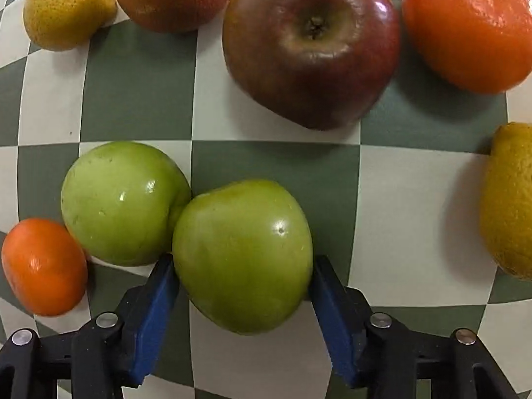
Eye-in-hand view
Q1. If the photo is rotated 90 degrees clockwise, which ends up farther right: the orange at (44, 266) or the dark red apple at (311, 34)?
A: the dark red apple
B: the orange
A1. A

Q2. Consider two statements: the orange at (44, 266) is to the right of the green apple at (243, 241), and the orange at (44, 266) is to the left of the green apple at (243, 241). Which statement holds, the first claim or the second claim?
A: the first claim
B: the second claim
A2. B

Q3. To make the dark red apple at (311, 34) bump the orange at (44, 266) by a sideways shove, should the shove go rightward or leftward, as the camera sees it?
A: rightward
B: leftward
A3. B

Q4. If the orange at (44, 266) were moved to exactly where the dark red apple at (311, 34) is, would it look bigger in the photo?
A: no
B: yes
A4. B

